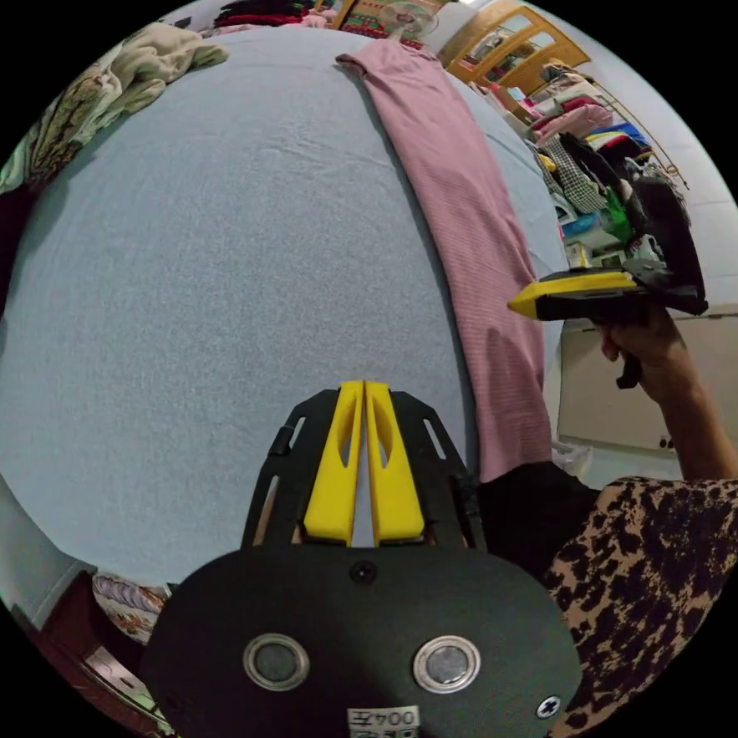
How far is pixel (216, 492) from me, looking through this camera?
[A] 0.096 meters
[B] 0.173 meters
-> B
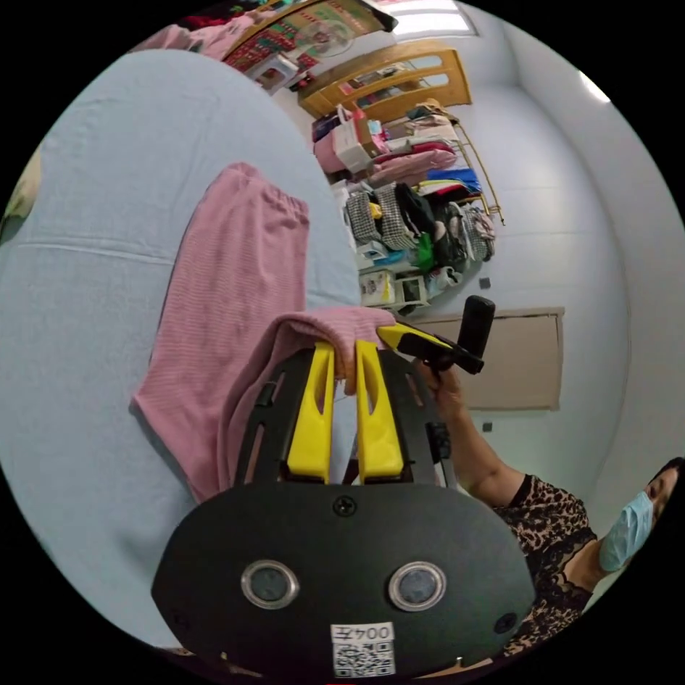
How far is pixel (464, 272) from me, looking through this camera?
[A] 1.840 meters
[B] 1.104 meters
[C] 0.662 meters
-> A
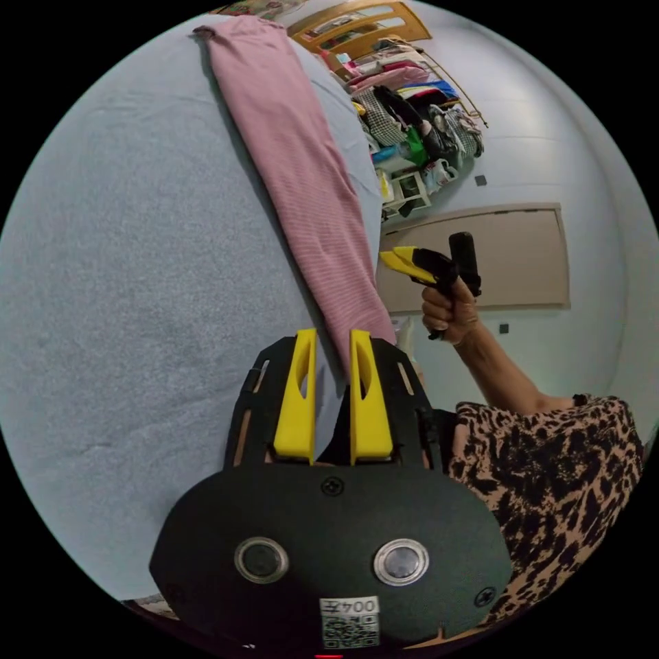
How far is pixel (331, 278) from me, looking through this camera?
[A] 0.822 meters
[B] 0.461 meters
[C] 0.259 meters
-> C
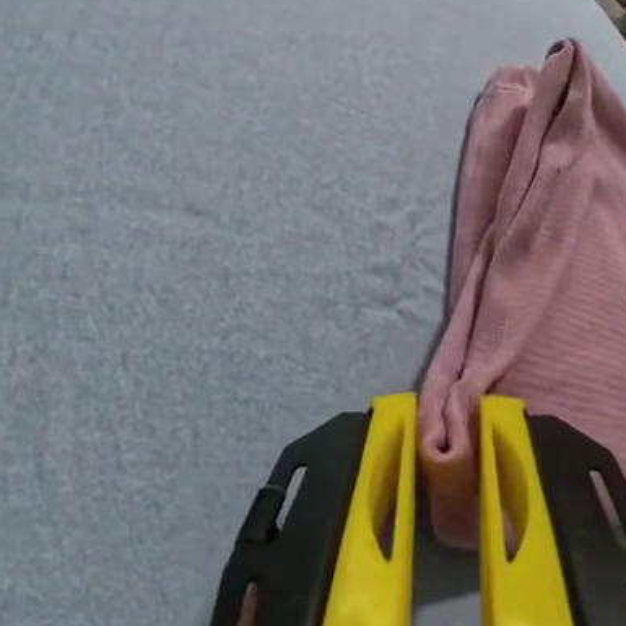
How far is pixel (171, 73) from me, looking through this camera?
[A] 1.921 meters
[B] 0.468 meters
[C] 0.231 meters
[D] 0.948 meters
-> C
